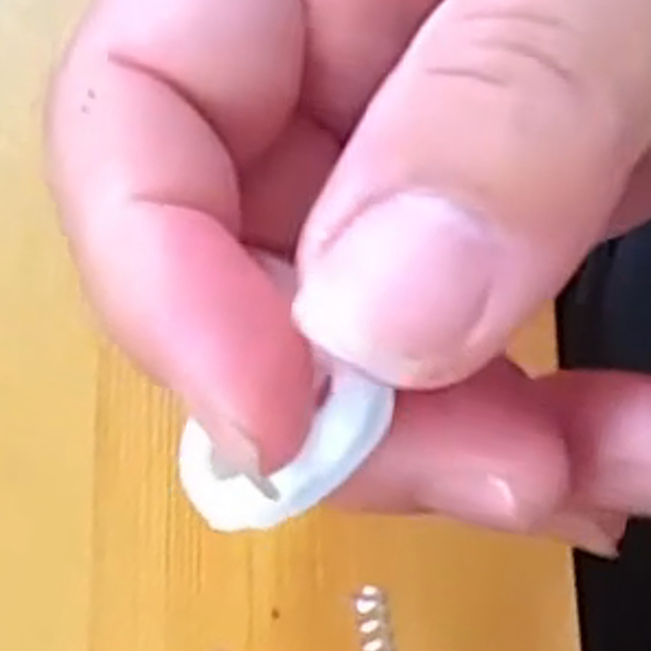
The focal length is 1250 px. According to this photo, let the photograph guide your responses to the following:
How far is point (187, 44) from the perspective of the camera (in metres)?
0.116

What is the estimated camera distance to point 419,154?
108mm

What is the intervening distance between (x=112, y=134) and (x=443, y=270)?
0.032 metres

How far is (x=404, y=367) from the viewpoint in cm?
10.5

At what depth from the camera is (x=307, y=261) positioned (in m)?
0.110

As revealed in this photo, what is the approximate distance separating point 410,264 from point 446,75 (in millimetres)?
17

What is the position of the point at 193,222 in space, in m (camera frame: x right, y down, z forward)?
(-0.012, -0.009, 0.110)

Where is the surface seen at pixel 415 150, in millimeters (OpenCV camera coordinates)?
(8, -15, 109)

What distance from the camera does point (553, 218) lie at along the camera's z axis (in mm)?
108

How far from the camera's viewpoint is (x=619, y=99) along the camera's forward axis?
0.354ft

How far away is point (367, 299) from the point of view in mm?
106

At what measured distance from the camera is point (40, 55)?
0.687 feet

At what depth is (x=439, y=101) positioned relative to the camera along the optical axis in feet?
0.356

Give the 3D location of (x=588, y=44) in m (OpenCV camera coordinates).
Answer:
(0.022, -0.024, 0.107)
